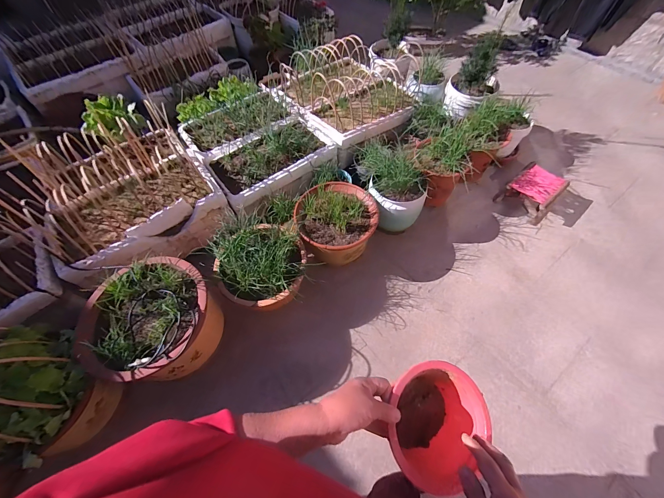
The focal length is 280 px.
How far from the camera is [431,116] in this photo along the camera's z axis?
5.603 feet

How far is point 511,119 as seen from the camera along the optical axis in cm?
171.3

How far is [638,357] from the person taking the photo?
4.169 ft

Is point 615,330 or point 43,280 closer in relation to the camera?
point 43,280

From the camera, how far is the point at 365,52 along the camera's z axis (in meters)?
1.897

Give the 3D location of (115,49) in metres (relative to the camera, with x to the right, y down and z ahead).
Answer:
(-1.495, -1.375, 1.951)

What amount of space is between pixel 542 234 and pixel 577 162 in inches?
30.33

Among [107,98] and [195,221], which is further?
[107,98]

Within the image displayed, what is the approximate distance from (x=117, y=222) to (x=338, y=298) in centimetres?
107.0

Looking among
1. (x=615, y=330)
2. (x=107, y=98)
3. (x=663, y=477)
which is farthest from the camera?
(x=107, y=98)

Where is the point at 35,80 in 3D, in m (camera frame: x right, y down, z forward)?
(-1.855, -1.056, 1.767)

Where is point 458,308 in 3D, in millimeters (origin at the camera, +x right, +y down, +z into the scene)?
(616, 288, 1374)

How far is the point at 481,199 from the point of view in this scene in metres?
1.729

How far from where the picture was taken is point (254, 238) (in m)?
1.210

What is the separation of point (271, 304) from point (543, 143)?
84.12 inches

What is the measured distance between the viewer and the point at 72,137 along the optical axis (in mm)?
1350

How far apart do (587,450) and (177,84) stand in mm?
2888

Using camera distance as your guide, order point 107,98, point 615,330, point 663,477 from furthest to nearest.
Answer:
point 107,98
point 615,330
point 663,477

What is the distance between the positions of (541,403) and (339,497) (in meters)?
1.320

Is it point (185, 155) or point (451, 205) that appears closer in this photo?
point (185, 155)

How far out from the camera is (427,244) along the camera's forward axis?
66.03 inches

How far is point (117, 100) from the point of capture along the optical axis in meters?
1.651

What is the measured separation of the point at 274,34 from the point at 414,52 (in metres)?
1.164
